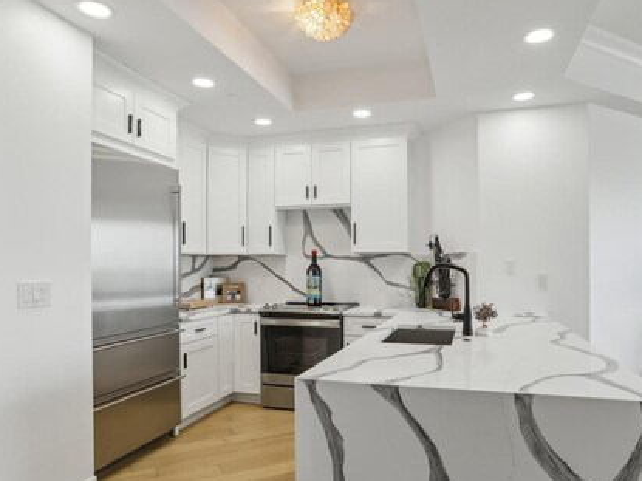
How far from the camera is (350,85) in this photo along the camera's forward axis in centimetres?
362

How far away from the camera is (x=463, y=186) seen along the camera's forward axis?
3.85m

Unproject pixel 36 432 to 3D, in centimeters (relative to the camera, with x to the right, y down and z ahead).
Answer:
(-127, 86, 208)

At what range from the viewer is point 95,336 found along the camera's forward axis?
2.48m

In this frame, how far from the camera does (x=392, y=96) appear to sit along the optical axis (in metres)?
3.50

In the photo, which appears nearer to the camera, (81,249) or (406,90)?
(81,249)

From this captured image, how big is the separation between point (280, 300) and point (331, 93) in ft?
6.44

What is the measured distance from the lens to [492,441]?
48.8 inches

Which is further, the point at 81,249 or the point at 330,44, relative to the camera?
the point at 330,44

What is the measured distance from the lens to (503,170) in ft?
11.8

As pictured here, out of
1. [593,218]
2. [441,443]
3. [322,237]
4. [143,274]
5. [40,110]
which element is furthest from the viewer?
[322,237]

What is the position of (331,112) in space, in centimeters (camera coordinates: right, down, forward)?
(9, -99, 372)

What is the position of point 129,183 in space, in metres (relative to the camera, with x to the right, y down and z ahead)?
(-1.11, -0.33, 2.79)

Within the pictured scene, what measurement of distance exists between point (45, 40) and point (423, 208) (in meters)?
2.99

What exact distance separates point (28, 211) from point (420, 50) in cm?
256

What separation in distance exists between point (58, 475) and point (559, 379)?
2.24 m

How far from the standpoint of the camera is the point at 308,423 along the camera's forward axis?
1.40m

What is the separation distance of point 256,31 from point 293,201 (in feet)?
5.09

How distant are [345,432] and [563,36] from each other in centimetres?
234

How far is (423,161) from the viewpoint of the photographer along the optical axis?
4250 mm

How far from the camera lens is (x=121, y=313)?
2664 millimetres

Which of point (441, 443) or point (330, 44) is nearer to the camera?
point (441, 443)

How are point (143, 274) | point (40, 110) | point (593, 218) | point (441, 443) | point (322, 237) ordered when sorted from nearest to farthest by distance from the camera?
1. point (441, 443)
2. point (40, 110)
3. point (143, 274)
4. point (593, 218)
5. point (322, 237)
